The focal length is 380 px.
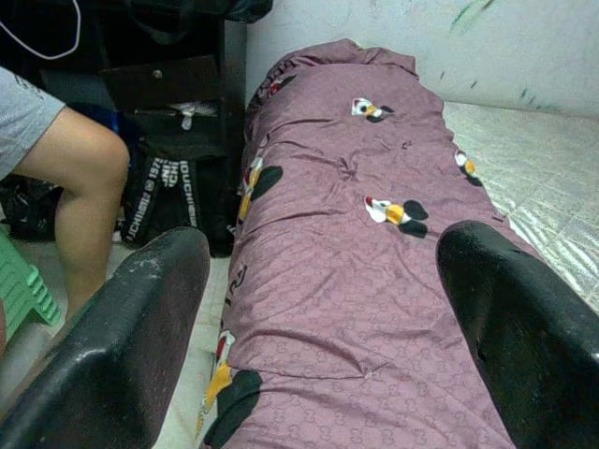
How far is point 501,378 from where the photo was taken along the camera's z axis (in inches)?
2.92

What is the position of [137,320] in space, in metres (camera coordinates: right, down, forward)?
(-0.027, 0.015, 0.061)

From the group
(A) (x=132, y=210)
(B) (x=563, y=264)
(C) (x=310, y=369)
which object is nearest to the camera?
(C) (x=310, y=369)

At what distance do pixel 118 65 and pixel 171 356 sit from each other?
1.017 m

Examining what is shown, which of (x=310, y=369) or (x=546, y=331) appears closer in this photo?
(x=546, y=331)

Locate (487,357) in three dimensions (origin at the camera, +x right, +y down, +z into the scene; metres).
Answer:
(0.039, 0.028, 0.079)

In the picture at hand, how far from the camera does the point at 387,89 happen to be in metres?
1.088

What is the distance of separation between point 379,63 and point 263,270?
873 mm

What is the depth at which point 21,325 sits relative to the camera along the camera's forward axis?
880 millimetres

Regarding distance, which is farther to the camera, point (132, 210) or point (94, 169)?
point (132, 210)

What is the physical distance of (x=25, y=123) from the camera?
0.605 metres

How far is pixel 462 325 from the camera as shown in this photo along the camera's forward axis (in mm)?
91

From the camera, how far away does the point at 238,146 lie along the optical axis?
1107mm

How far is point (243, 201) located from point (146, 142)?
310 mm

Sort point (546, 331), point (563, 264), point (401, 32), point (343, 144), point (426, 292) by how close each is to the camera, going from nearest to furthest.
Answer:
1. point (546, 331)
2. point (426, 292)
3. point (563, 264)
4. point (343, 144)
5. point (401, 32)

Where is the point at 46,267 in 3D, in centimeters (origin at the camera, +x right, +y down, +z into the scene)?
(-70.1, 11.3, 102.6)

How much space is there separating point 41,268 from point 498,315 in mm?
1205

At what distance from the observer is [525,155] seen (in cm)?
101.2

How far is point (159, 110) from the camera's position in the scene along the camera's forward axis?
3.163 ft

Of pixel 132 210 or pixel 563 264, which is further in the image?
pixel 132 210

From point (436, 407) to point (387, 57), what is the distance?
1053 mm

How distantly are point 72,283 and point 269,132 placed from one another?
55.8 cm

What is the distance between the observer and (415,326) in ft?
1.616
